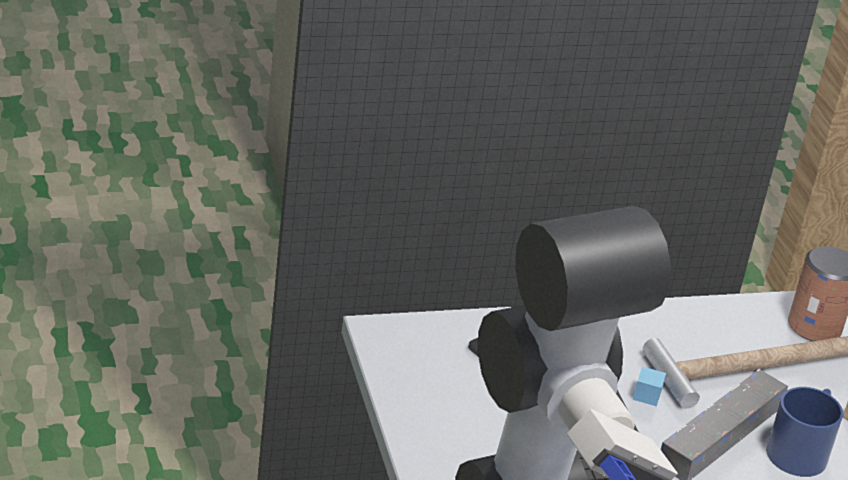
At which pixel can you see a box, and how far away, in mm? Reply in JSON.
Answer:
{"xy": [723, 424], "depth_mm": 2251}

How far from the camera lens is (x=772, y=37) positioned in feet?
8.946

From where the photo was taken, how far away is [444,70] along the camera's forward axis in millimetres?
2623

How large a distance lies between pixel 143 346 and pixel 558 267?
1854 mm

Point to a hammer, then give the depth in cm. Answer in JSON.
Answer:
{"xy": [734, 363], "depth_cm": 237.9}

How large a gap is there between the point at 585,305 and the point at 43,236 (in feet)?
7.095

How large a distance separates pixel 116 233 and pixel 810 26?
1.564m

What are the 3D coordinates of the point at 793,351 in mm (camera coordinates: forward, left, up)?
(2410, -478, -144)

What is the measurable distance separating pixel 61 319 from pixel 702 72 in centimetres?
137.0

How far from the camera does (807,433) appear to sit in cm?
220.8

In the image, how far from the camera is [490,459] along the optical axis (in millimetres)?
1956

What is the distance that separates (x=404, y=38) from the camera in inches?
101.42

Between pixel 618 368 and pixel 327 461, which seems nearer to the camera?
pixel 618 368

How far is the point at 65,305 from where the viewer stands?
3509 millimetres

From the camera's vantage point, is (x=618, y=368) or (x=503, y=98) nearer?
(x=618, y=368)

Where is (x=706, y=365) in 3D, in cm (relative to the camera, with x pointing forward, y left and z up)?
(236.5, -35.8, -15.9)

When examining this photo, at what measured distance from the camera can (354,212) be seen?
107.56 inches

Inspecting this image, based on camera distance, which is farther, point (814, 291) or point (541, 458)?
point (814, 291)

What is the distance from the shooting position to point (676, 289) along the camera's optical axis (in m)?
2.976
